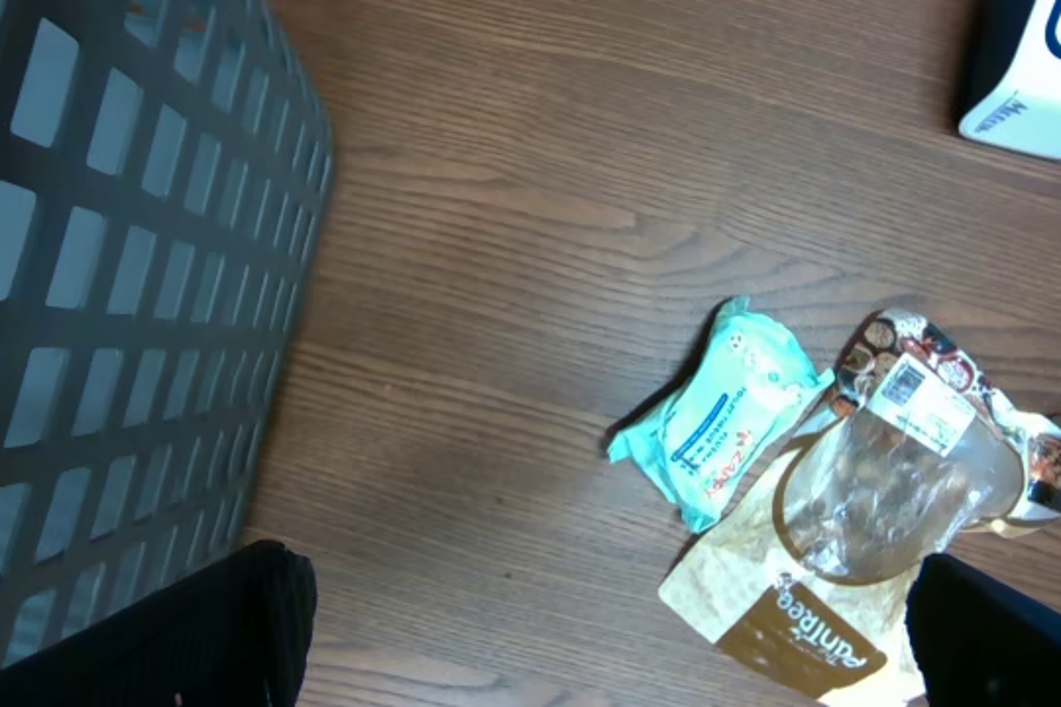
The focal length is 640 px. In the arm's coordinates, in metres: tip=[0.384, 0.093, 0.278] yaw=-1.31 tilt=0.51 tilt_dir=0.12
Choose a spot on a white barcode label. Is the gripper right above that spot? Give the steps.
White barcode label: at (914, 401)
Going straight down, the gripper lands at: (566, 435)
Gap right in the picture ≈ 0.194 m
Gap up in the picture ≈ 0.023 m
Picture right, in the arm's axes = (cos(yaw), sin(yaw)) = (cos(-1.31), sin(-1.31)) = (0.258, -0.966)
Picture up, in the arm's axes = (-sin(yaw), cos(yaw)) = (0.966, 0.258)
Move = gap right × picture right + gap up × picture up = 0.194 × (0.258, -0.966) + 0.023 × (0.966, 0.258) = (0.072, -0.181) m
New position = tip + move = (0.384, 0.093) + (0.072, -0.181) = (0.456, -0.088) m
Length of the move = √(0.072² + (-0.181)²) = 0.195 m
Lined up (within 0.02 m)? 0.195 ≥ 0.02, so no
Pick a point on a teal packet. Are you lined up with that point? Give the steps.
Teal packet: at (696, 440)
Going straight down, the gripper lands at: (566, 435)
Gap right in the picture ≈ 0.070 m
Gap up in the picture ≈ 0.000 m
Picture right, in the arm's axes = (cos(yaw), sin(yaw)) = (cos(-1.31), sin(-1.31)) = (0.258, -0.966)
Picture up, in the arm's axes = (-sin(yaw), cos(yaw)) = (0.966, 0.258)
Move = gap right × picture right + gap up × picture up = 0.070 × (0.258, -0.966) + 0.000 × (0.966, 0.258) = (0.018, -0.068) m
New position = tip + move = (0.384, 0.093) + (0.018, -0.068) = (0.402, 0.025) m
Length of the move = √(0.018² + (-0.068)²) = 0.070 m
Lined up (within 0.02 m)? 0.070 ≥ 0.02, so no
